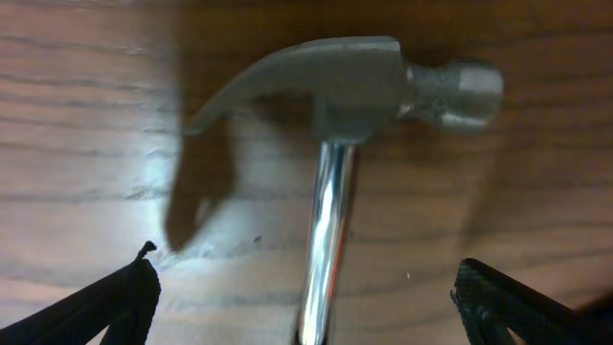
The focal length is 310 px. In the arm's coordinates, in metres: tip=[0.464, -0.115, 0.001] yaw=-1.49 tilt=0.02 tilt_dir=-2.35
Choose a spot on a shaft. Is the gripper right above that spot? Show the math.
Shaft: at (325, 247)
Going straight down, the gripper lands at: (302, 261)
Gap right in the image ≈ 0.007 m
Gap up in the image ≈ 0.007 m
Image right, in the arm's axes = (cos(yaw), sin(yaw)) = (cos(-1.49), sin(-1.49)) = (0.081, -0.997)
Image up, in the arm's axes = (-sin(yaw), cos(yaw)) = (0.997, 0.081)
Move = gap right × image right + gap up × image up = 0.007 × (0.081, -0.997) + 0.007 × (0.997, 0.081) = (0.008, -0.006) m
Target = tip + move = (0.464, -0.115) + (0.008, -0.006) = (0.472, -0.121) m
Length of the move = √(0.008² + (-0.006)²) = 0.010 m
Lined up (within 0.02 m)? 0.010 < 0.02, so yes
